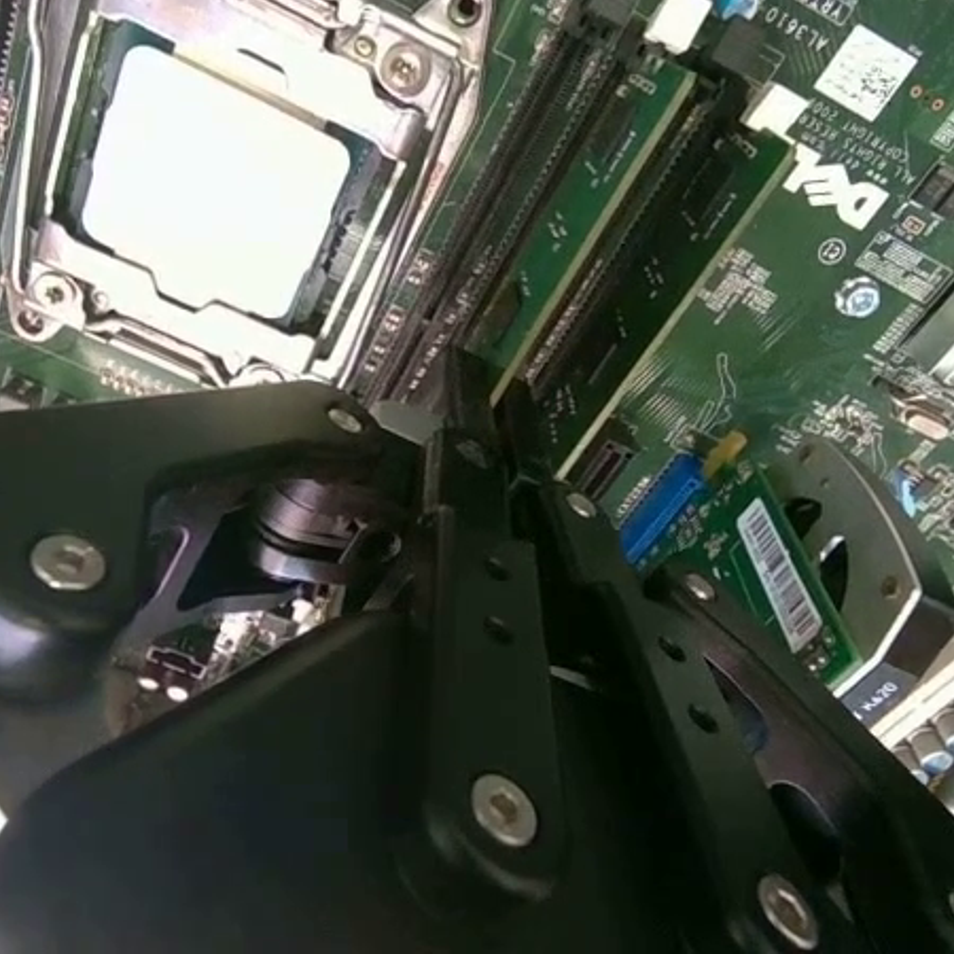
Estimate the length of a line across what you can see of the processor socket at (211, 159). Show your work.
True size ≈ 7.8 cm
Edge pixels: (24, 132), (437, 192)
Size in the image = √((437 - 24)² + (192 - 132)²) = 417 px
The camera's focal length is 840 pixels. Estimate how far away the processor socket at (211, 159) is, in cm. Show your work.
Distance from the camera = focal length × true size / size in the image = 840 × 7.8 / 417 = 15.7 cm
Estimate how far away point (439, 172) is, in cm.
15.5
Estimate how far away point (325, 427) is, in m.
0.115
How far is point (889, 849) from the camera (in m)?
0.087
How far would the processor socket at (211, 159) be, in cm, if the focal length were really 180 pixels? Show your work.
Distance from the camera = focal length × true size / size in the image = 180 × 7.8 / 417 = 3.4 cm
